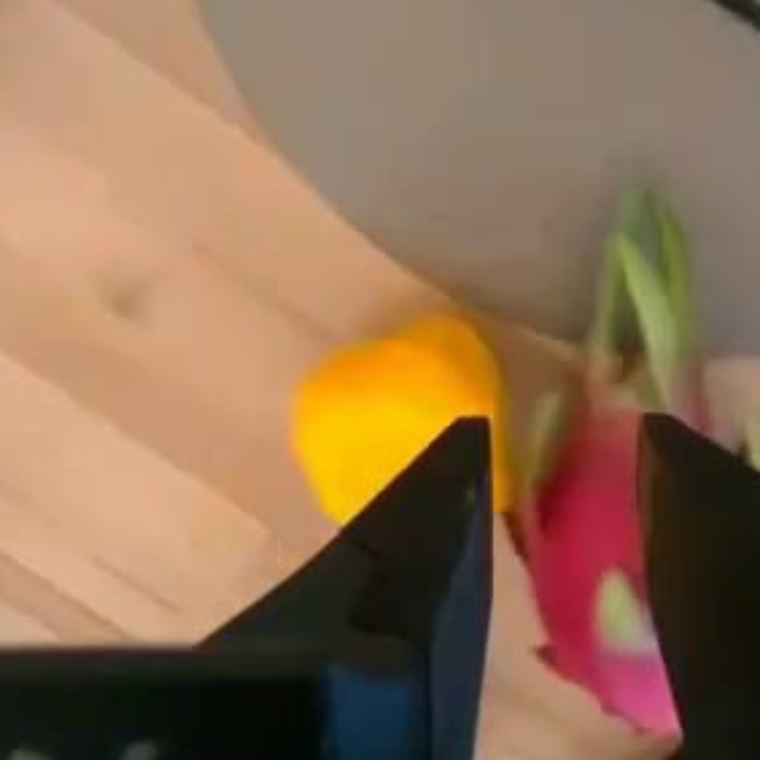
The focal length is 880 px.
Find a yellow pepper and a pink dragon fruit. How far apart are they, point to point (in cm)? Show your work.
Yellow pepper: pixel (405, 384), depth ≈ 24.6 cm
Pink dragon fruit: pixel (575, 513), depth ≈ 24.0 cm
Offset across the image ≈ 5.8 cm
Depth offset = 24.6 - 24.0 = 0.6 cm
Straight-line distance = √(offset across the image² + depth offset²) = √(5.8² + 0.6²) = 5.8 cm
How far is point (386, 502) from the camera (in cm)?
7.7
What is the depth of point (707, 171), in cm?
28.5
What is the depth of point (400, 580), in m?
0.064
